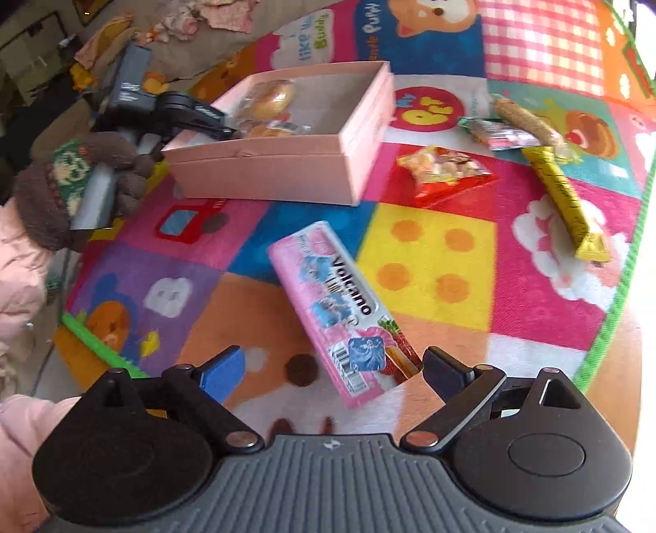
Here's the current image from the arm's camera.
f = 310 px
(1) Who's farther from the camera here, pixel (431, 93) or pixel (202, 59)?
1. pixel (202, 59) 2. pixel (431, 93)
Solution: 1.
(2) Which sits in front relative to the camera, pixel (438, 127) or pixel (254, 444)?
1. pixel (438, 127) 2. pixel (254, 444)
Solution: 2.
(3) From the camera, how far is pixel (102, 298)?
1. 0.06 metres 2. 0.03 metres 3. 0.12 metres 4. 0.25 metres
Solution: 4.
(4) If I'm looking through this camera, how far away is pixel (355, 276)?
1. 0.15 metres 2. 0.11 metres 3. 0.22 metres 4. 0.31 metres
Solution: 1.
(5) Camera distance of pixel (198, 172)?
1. 0.06 metres 2. 0.12 metres 3. 0.59 metres 4. 0.27 metres
Solution: 4.
(6) Tell me how far it is between pixel (202, 59) and pixel (355, 276).
1. 2.70 metres 2. 1.52 metres
Solution: 2.
